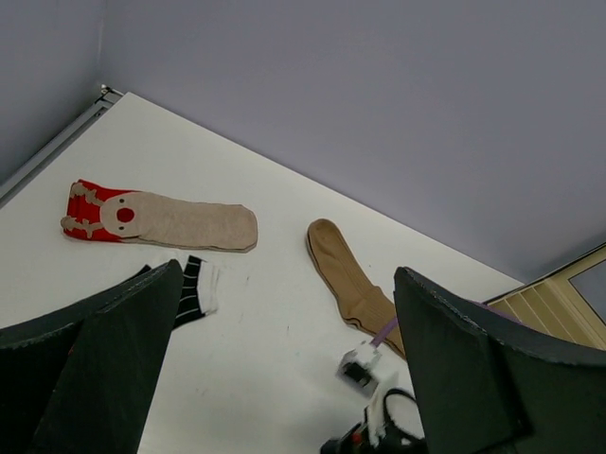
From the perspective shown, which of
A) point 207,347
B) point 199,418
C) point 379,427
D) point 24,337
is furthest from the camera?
point 207,347

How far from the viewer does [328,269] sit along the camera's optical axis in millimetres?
574

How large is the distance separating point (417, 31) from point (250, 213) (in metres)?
0.346

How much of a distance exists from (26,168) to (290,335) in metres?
0.418

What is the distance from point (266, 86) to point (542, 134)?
440 millimetres

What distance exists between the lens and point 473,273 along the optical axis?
2.457 ft

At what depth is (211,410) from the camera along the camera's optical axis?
1.289ft

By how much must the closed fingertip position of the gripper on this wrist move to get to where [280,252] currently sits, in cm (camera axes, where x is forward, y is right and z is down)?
(41.5, -2.6, 1.7)

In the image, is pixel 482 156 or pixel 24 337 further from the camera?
pixel 482 156

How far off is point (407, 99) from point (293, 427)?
0.483 m

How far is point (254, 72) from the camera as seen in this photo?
0.578m

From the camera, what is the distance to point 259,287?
1.677 ft

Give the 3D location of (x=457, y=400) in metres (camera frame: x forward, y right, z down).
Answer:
(0.088, 0.038, 0.041)

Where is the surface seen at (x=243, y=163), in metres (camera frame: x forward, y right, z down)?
(0.647, -0.101, -0.116)

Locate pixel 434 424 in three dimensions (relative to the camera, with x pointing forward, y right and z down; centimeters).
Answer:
(10.4, 3.8, 5.5)

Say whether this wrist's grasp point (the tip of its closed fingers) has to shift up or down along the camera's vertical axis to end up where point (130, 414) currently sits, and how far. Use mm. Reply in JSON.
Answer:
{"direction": "down", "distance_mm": 36}

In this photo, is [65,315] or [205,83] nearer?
[65,315]

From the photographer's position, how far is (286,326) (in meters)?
0.492

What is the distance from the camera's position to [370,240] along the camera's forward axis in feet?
2.192

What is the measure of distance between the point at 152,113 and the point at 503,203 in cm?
64.2

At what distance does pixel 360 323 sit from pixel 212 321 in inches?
8.43

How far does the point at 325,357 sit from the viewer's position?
0.489m

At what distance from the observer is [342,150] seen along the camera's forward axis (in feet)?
2.137

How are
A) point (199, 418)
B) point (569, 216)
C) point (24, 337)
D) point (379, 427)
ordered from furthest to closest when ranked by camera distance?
point (569, 216), point (199, 418), point (379, 427), point (24, 337)

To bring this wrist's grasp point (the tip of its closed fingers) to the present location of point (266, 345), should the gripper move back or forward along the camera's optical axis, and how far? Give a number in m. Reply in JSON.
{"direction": "forward", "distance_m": 0.314}

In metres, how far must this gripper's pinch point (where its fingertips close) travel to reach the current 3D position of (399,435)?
0.245
